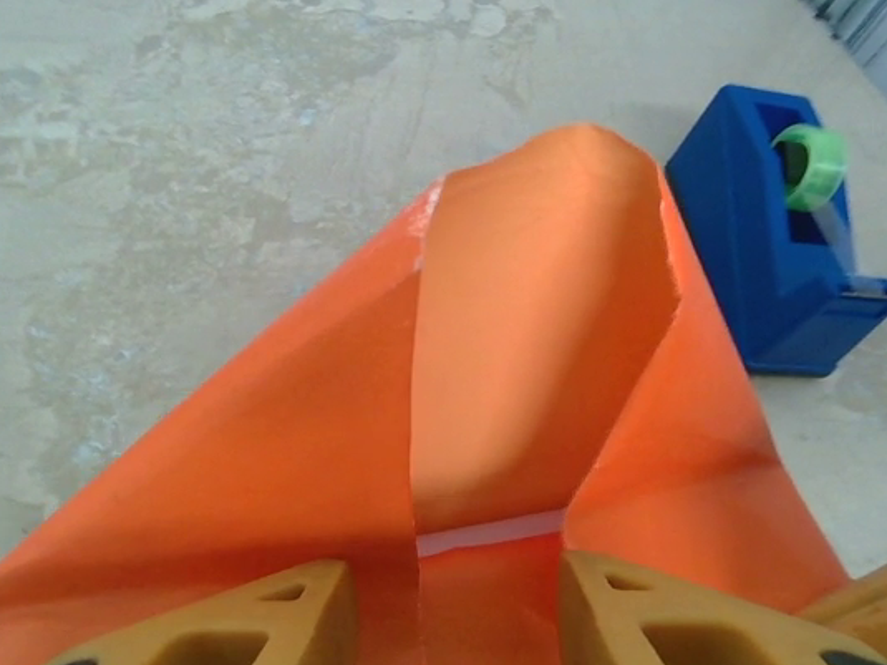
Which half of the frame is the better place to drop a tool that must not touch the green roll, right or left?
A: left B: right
A
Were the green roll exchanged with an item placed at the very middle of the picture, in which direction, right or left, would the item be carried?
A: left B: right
B
